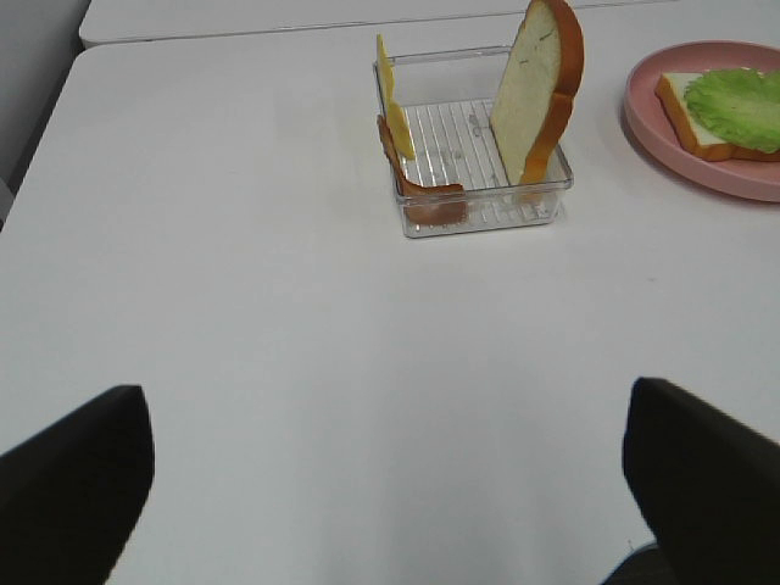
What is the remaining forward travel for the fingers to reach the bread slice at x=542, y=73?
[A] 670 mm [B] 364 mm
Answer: B
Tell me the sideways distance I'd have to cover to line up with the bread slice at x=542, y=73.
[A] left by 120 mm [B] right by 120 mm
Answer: B
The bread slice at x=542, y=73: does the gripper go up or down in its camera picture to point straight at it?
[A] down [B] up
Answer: B
